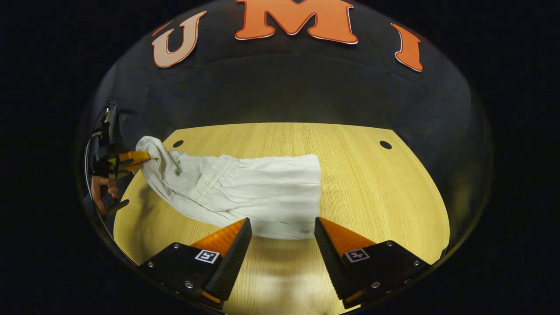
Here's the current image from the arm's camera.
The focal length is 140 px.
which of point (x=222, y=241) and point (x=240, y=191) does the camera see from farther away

Point (x=240, y=191).

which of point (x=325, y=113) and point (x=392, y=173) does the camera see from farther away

Point (x=325, y=113).

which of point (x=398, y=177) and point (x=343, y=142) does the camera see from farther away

Point (x=343, y=142).

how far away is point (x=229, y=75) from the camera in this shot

~14.9 inches.

